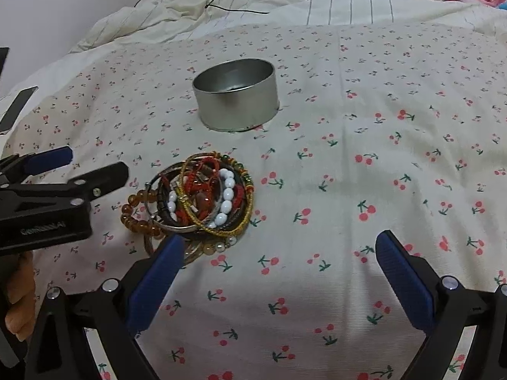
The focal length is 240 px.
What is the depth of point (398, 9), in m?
0.460
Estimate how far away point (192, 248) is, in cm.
16.1
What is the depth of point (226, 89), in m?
0.297
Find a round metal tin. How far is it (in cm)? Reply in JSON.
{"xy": [236, 96], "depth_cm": 22.5}
